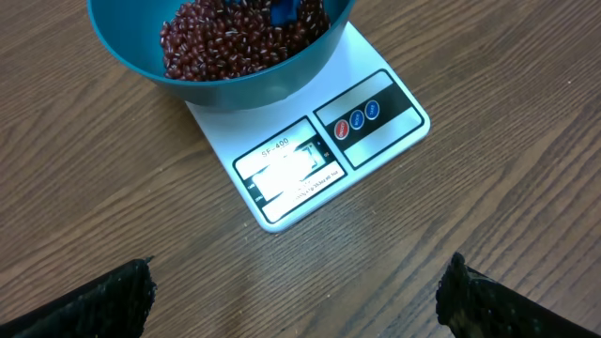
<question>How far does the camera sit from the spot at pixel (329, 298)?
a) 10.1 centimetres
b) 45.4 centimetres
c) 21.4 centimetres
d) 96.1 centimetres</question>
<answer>c) 21.4 centimetres</answer>
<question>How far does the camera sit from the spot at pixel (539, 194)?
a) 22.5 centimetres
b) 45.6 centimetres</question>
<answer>a) 22.5 centimetres</answer>
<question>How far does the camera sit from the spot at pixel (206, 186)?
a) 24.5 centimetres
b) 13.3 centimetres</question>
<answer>a) 24.5 centimetres</answer>
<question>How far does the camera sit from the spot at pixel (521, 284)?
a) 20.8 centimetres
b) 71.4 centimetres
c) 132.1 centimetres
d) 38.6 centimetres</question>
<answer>a) 20.8 centimetres</answer>
